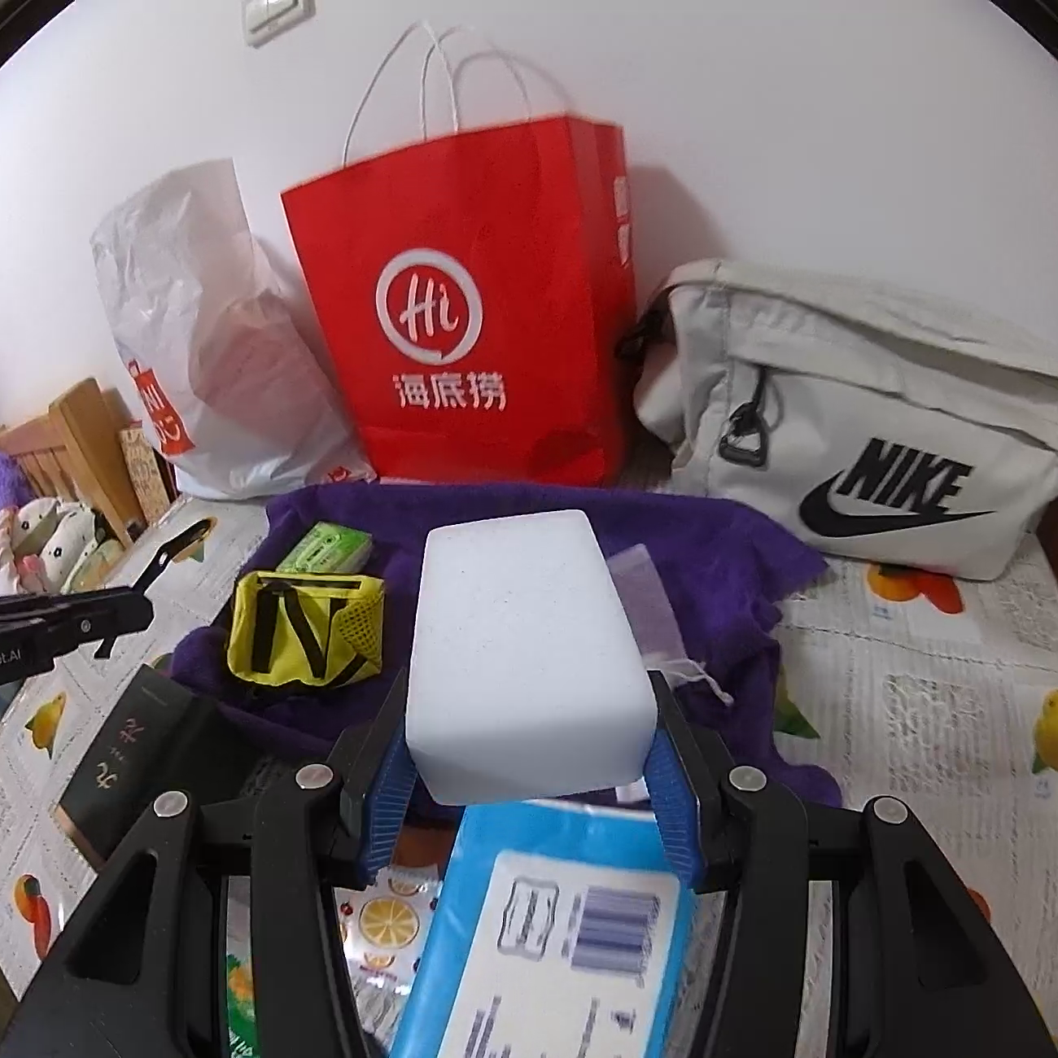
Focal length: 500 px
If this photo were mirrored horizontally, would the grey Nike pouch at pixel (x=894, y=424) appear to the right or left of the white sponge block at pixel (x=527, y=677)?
left

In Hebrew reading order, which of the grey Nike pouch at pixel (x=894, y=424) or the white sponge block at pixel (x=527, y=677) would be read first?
the grey Nike pouch

